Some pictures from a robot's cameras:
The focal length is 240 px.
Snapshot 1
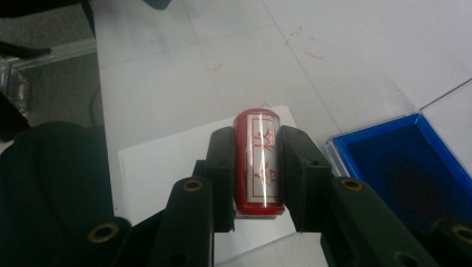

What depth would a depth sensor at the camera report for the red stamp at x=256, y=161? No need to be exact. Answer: About 88 mm.
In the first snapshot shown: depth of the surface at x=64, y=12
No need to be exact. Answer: About 1163 mm.
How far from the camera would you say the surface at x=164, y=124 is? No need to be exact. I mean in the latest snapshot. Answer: About 218 mm.
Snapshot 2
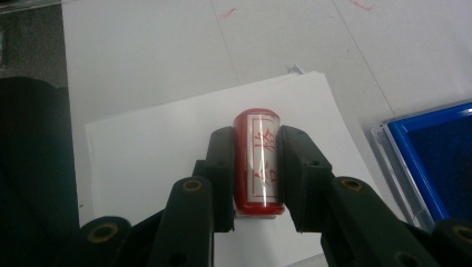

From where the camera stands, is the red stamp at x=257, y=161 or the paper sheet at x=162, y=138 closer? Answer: The red stamp.
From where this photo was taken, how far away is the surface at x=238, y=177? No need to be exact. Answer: About 89 mm.
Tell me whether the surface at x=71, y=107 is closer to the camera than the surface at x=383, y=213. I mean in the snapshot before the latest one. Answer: No.
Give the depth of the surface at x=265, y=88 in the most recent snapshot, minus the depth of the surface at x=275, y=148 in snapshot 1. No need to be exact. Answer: 63 mm.
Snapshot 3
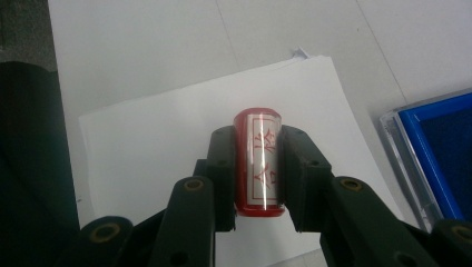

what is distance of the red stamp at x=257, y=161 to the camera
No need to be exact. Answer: About 89 mm.
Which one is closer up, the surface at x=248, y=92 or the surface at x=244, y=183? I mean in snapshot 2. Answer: The surface at x=244, y=183.
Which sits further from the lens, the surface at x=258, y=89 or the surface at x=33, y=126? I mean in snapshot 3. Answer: The surface at x=33, y=126.
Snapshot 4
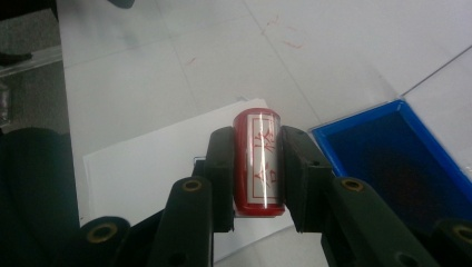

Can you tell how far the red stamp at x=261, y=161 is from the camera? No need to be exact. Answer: About 90 mm.
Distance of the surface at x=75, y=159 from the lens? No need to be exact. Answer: About 188 mm.
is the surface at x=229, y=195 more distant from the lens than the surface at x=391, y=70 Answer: No.
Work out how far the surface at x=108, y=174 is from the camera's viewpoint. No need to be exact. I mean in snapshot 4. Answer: About 182 mm.
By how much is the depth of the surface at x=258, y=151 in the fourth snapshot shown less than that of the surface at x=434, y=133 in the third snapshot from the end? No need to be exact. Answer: 46 mm.
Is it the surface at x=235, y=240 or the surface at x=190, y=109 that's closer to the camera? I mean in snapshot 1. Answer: The surface at x=235, y=240.
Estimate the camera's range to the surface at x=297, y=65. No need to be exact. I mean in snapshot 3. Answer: About 146 mm.
